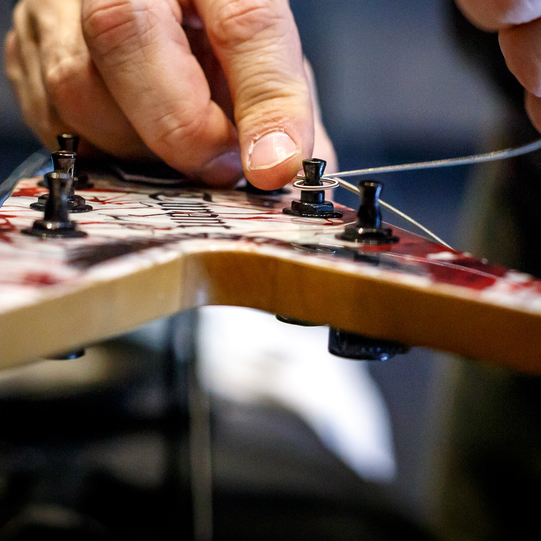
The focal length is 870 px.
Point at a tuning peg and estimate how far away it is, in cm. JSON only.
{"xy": [362, 346], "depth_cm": 23.0}
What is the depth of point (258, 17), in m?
0.31
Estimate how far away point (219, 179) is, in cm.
33.8
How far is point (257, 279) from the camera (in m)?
0.23
